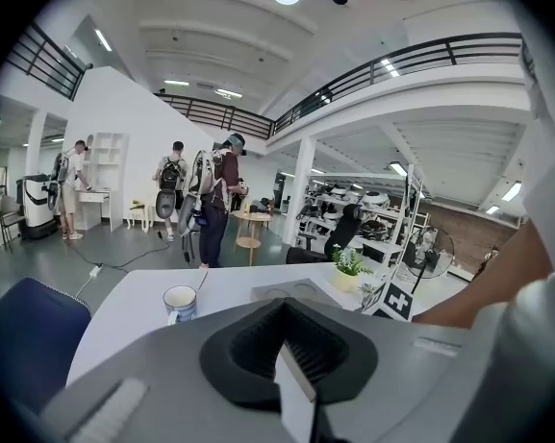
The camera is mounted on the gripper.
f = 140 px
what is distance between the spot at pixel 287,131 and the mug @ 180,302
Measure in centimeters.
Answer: roughly 395.0cm
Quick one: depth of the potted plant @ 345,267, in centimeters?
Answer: roughly 59.5cm
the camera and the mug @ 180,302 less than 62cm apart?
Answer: yes
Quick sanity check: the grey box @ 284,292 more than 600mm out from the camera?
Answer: no
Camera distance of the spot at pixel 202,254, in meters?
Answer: roughly 1.590m
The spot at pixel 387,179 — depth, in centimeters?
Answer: roughly 146.4cm
